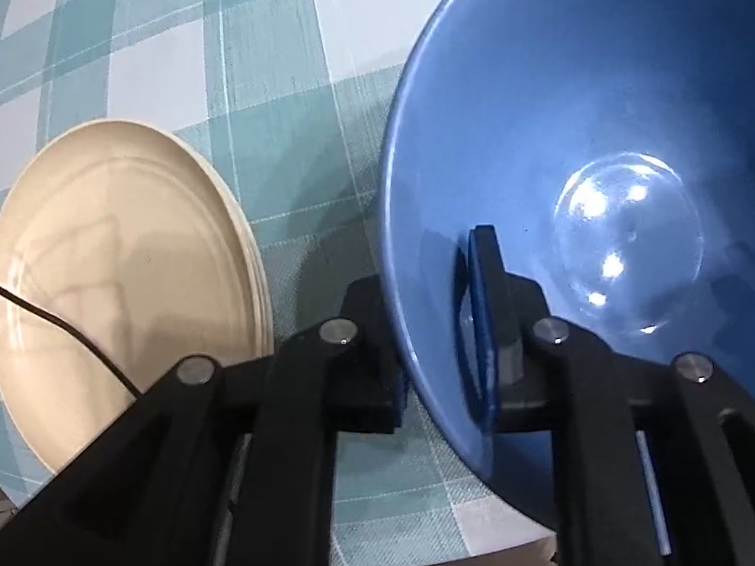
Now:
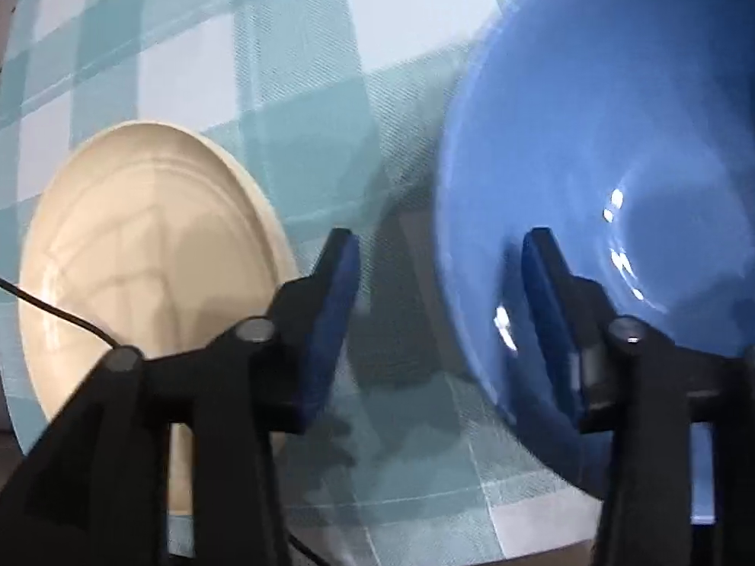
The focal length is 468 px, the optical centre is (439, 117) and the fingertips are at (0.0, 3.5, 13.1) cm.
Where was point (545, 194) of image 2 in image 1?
[496, 195]
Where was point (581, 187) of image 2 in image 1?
[536, 192]
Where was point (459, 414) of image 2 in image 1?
[419, 412]
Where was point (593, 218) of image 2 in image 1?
[547, 221]
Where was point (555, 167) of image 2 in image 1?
[507, 169]
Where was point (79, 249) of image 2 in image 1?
[46, 248]
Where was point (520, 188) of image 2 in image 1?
[471, 187]
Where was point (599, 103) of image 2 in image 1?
[549, 106]
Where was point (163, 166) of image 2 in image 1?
[134, 165]
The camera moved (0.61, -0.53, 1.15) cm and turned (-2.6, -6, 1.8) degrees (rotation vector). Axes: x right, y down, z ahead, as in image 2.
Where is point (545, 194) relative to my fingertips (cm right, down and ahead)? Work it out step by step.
Match in image 1: (496, 195)
Lens distortion: small
With the camera's turn undone = (496, 195) rotated by (2.6, 6, -1.8) degrees = (548, 172)
Shift in y = 172 − 194 = -22 px
Pixels from centre = 172 − 117 = 55 px
Depth = (focal length × move down − pixels from centre × move ahead) / shift = (468 × (-0.53) − 55 × 1.15) / (-22) = (-248.04 − 63.25) / (-22) = -311.29 / (-22) = 14.1 cm
Right of the camera = (x − centre x) × depth / focal length = (545 − 439) × 14.1 / 468 = 3.2 cm
Down from the camera = (y − centre y) × depth / focal length = (194 − 117) × 14.1 / 468 = 2.3 cm
Offset = (right, down, depth) − fingertips = (3.2, 2.3, 14.1) − (0.0, 3.5, 13.1) = (3.2, -1.2, 1.0) cm
Would the fingertips close on that exact spot? maybe
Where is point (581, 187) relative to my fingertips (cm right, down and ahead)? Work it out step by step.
Match in image 1: (536, 192)
Lens distortion: small
With the camera's turn undone = (536, 192) rotated by (2.6, 6, -1.8) degrees = (590, 168)
Shift in y = 168 − 187 = -19 px
Pixels from centre = 168 − 117 = 51 px
Depth = (focal length × move down − pixels from centre × move ahead) / shift = (468 × (-0.53) − 51 × 1.15) / (-19) = (-248.04 − 58.65) / (-19) = -306.69 / (-19) = 16.1 cm
Right of the camera ≈ 5.1 cm
Down from the camera ≈ 2.5 cm
Offset = (right, down, depth) − fingertips = (5.1, 2.5, 16.1) − (0.0, 3.5, 13.1) = (5.1, -1.0, 3.0) cm
Would the fingertips close on that exact spot? no
